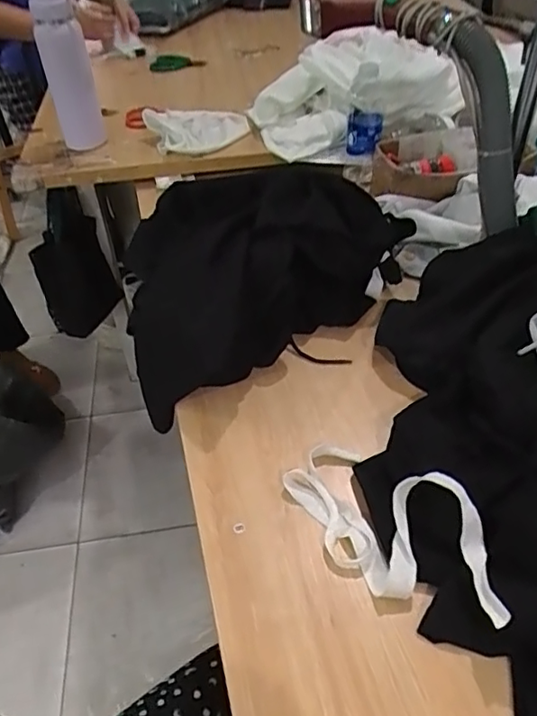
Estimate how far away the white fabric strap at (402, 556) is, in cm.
52.4
